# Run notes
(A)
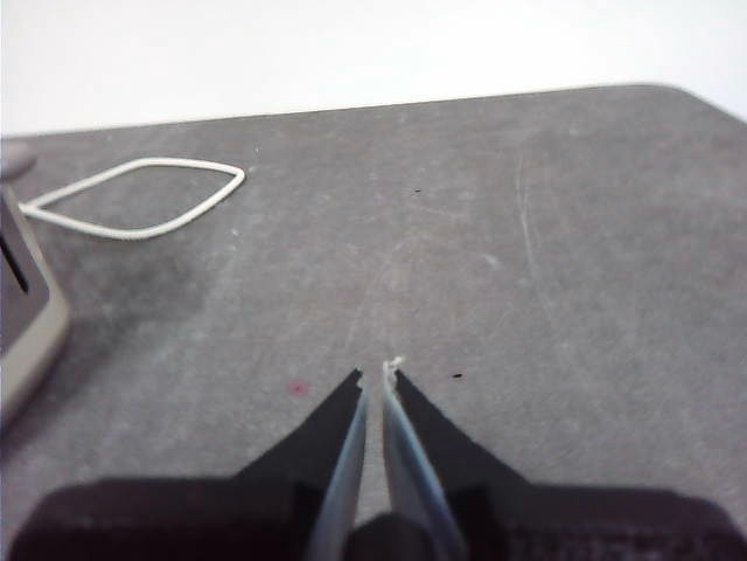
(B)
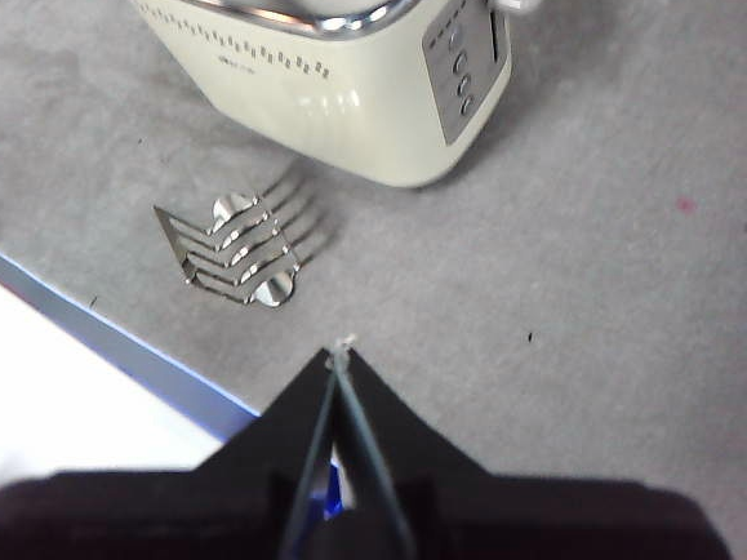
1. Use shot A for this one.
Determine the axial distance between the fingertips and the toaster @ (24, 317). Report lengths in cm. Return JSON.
{"estimate_cm": 13.7}
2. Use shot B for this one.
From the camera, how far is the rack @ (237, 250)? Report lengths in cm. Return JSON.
{"estimate_cm": 46.6}
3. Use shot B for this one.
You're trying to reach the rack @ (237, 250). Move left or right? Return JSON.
{"estimate": "left"}
